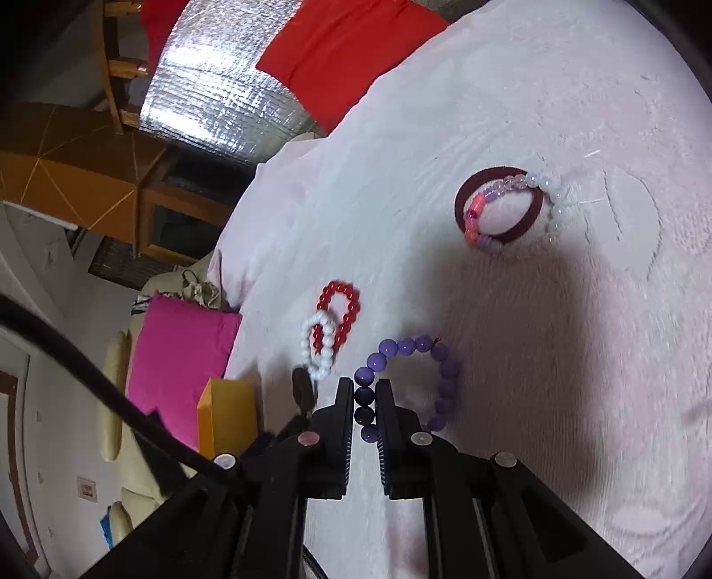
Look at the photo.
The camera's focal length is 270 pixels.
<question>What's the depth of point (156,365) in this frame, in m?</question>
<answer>around 0.569 m</answer>
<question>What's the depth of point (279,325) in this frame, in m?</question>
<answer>around 0.342 m</answer>
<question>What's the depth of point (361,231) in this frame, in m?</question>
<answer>around 0.240 m</answer>
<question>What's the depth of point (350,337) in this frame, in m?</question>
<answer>around 0.214 m</answer>
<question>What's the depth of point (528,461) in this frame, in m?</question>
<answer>around 0.090 m</answer>
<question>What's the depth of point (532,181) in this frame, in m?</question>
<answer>around 0.111 m</answer>
